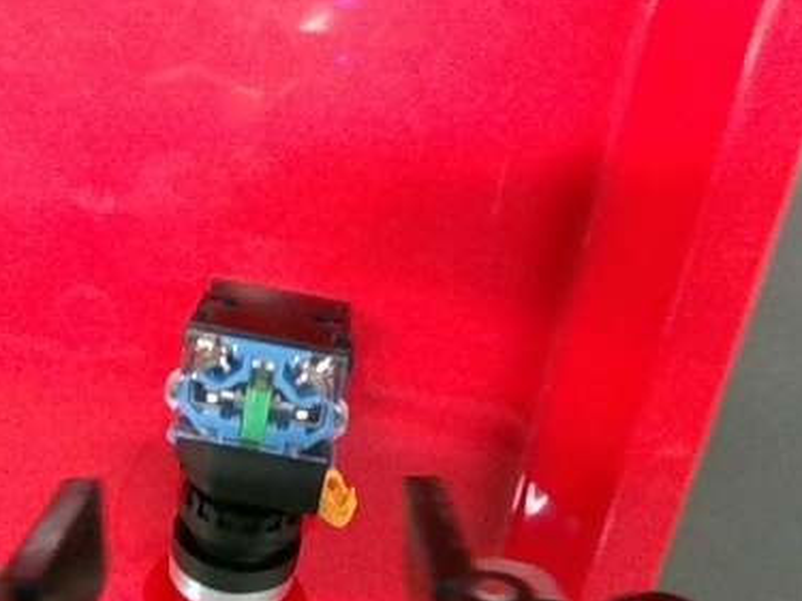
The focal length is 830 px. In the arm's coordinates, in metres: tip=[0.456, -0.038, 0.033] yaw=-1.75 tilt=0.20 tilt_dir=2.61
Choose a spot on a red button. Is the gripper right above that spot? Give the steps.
Red button: at (257, 433)
Where the gripper would land: (255, 546)
Offset right in the image ~ 0.002 m
Offset up in the image ~ 0.027 m
Image right, in the arm's axes = (cos(yaw), sin(yaw)) = (cos(-1.75), sin(-1.75)) = (-0.178, -0.984)
Image up, in the arm's axes = (-sin(yaw), cos(yaw)) = (0.984, -0.178)
Move = offset right * image right + offset up * image up = 0.002 * (-0.178, -0.984) + 0.027 * (0.984, -0.178) = (0.026, -0.007) m
Target = tip + move = (0.456, -0.038) + (0.026, -0.007) = (0.482, -0.045) m
Distance to move = sqrt(0.026**2 + (-0.007)**2) = 0.027 m
Lined up (within 0.02 m)? 0.027 >= 0.02, so no
